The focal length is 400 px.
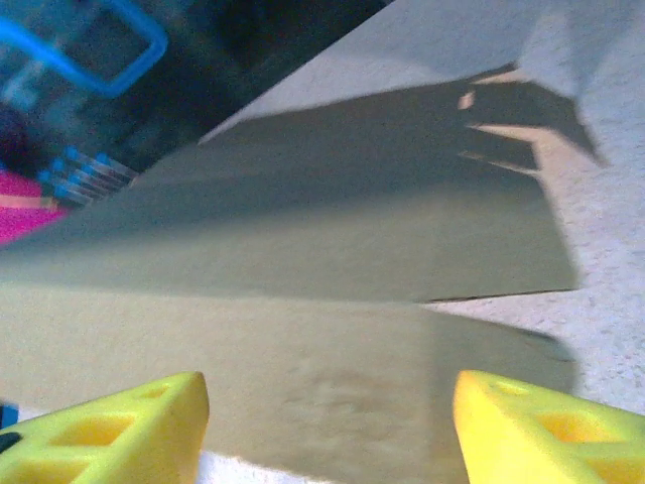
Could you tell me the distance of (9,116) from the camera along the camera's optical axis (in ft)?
1.774

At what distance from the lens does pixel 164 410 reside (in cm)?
7.2

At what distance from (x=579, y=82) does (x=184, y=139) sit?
0.554 m

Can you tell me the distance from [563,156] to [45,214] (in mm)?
552

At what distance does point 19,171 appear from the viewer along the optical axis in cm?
62.6

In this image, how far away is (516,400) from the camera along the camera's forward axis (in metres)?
0.073

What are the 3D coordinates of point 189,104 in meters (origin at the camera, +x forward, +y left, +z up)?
(0.597, 0.204, 0.216)

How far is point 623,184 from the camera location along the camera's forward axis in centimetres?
34.1

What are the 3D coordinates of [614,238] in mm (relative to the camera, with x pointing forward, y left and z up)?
(334, -248, 6)

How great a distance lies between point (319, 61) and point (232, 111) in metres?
0.161

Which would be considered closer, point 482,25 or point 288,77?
point 482,25

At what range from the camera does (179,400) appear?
7.8 centimetres

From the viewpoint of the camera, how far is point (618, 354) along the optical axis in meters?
0.311

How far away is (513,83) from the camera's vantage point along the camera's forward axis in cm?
41.6

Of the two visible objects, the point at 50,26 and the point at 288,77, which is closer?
the point at 50,26

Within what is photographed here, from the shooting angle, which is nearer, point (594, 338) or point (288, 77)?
point (594, 338)

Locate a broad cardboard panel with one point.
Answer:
(299, 306)

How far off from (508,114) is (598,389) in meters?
0.269
